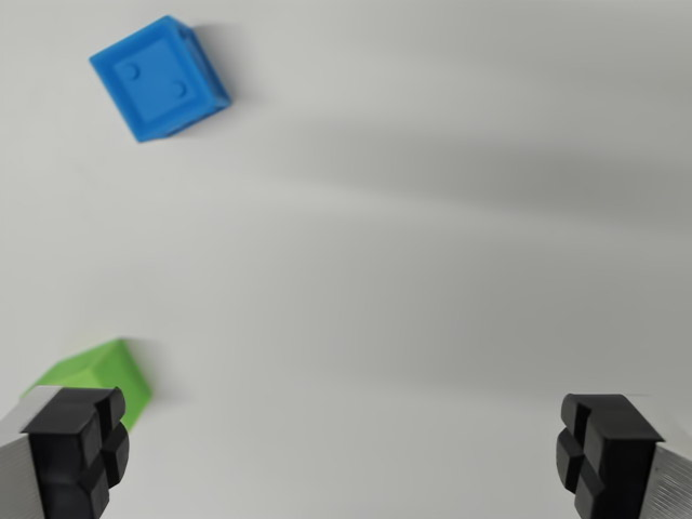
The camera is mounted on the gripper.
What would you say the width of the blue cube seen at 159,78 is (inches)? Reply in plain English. Somewhere near 2.4 inches.
